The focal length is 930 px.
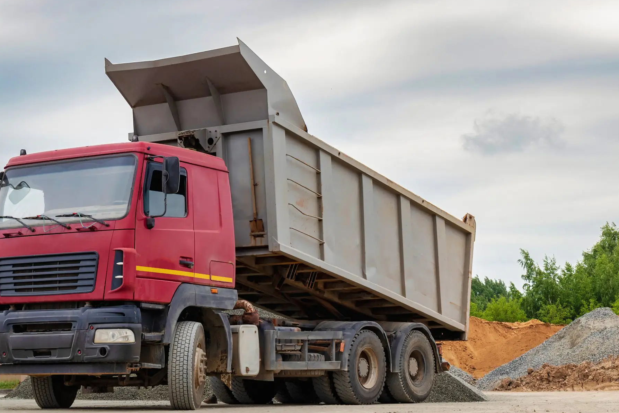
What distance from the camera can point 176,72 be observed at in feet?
38.8

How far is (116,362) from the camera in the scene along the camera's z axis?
9.77 m

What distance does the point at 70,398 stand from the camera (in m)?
11.6

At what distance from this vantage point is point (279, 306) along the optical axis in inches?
553

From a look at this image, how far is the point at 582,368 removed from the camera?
21848mm

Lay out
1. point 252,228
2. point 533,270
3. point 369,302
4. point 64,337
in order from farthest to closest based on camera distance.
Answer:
point 533,270, point 369,302, point 252,228, point 64,337

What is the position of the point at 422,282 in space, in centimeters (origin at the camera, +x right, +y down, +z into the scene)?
(172, 115, 1415)

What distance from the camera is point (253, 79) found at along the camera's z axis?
37.9 feet

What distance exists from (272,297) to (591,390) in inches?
395

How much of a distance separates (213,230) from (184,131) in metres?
1.77

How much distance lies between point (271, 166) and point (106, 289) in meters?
2.78

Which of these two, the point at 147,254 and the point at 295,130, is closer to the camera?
the point at 147,254

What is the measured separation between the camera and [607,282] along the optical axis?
56936 millimetres

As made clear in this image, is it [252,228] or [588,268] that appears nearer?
[252,228]

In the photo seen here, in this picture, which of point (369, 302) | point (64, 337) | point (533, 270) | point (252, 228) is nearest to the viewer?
point (64, 337)

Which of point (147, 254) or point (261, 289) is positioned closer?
point (147, 254)

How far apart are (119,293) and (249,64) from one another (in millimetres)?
3390

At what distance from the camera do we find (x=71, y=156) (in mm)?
10479

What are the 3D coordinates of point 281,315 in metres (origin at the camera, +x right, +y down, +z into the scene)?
(-0.43, 1.68, 14.24)

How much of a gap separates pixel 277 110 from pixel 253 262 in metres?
1.95

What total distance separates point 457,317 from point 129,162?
692cm

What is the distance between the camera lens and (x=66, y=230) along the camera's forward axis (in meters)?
9.92

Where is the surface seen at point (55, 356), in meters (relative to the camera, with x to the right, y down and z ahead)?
(-2.69, 1.59, 9.76)
